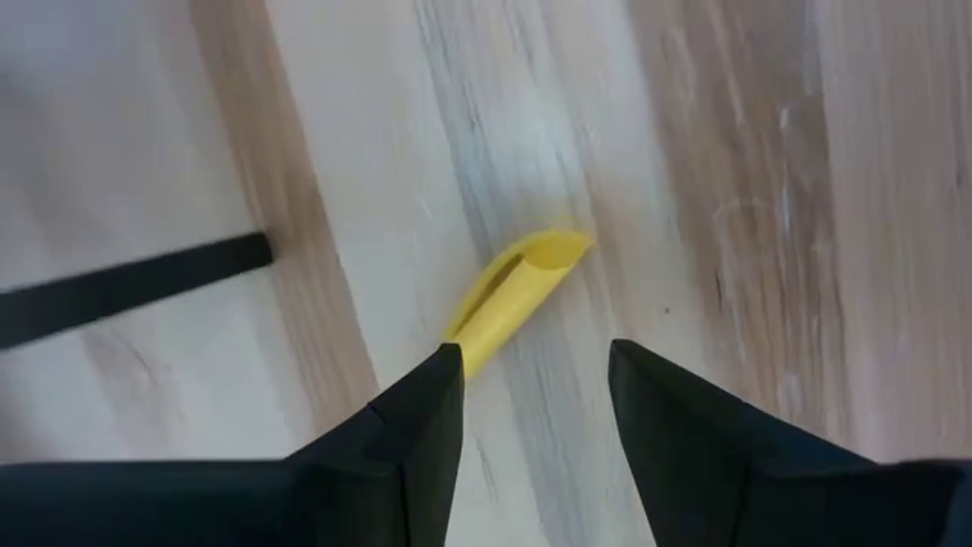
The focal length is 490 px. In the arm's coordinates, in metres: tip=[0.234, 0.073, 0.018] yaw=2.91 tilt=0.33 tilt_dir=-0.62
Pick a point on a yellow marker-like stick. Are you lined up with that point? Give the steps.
Yellow marker-like stick: pixel (514, 286)
Spot straight below the gripper: (563, 319)
Error right in the image: about -0.012 m
Error up in the image: about 0.011 m
Image right, in the arm's axes = (cos(yaw), sin(yaw)) = (cos(2.91), sin(2.91)) = (-0.973, 0.230)
Image up, in the arm's axes = (-sin(yaw), cos(yaw)) = (-0.230, -0.973)
Move = error right * image right + error up * image up = -0.012 * (-0.973, 0.230) + 0.011 * (-0.230, -0.973) = (0.009, -0.013) m
New position = tip + move = (0.234, 0.073) + (0.009, -0.013) = (0.243, 0.060) m
Length of the move = sqrt(0.009^2 + (-0.013)^2) = 0.016 m
Lined up (within 0.02 m)? 0.016 < 0.02, so yes
